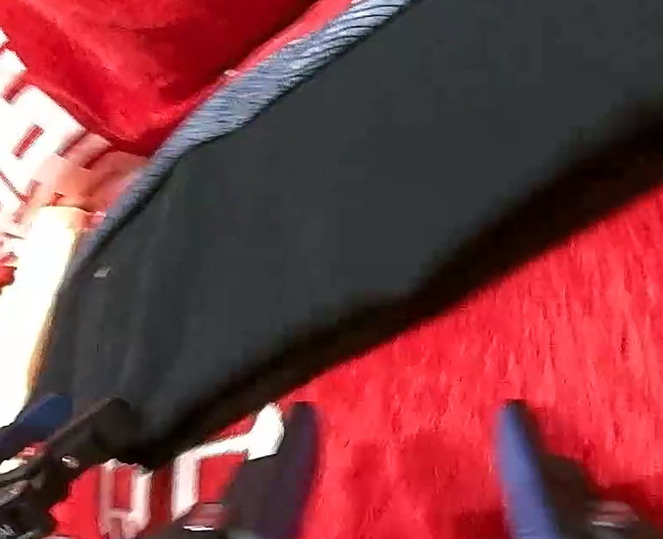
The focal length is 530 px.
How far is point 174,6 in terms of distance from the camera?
0.397 metres

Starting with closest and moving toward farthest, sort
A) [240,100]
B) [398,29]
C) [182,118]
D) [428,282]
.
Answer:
[428,282]
[398,29]
[240,100]
[182,118]

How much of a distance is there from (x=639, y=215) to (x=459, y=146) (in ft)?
0.178

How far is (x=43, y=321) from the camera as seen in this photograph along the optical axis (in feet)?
1.741

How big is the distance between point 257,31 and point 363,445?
0.388 m

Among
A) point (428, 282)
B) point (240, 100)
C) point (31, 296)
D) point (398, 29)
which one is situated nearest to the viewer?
point (428, 282)

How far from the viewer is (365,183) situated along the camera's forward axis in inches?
6.78

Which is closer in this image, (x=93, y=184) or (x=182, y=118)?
(x=182, y=118)

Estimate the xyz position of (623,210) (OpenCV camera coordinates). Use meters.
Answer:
(0.074, -0.016, 0.118)

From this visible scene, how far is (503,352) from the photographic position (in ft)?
0.427

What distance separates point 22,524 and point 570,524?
16.9 cm

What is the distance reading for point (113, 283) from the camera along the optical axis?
35.5 centimetres

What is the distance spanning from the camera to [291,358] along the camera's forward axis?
17.0 centimetres

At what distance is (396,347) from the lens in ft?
0.512

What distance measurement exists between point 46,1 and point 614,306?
22.10 inches

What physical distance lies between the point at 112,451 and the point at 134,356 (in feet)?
0.205

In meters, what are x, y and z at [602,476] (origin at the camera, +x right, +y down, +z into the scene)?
(0.059, 0.047, 0.099)

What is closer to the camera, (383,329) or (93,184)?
(383,329)

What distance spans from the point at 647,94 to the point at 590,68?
0.078ft

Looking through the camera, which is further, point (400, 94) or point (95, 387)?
point (95, 387)

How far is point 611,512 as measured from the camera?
0.232ft

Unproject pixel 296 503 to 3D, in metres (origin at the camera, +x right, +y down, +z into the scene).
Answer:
(-0.008, 0.044, 0.092)

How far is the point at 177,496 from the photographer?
215 mm
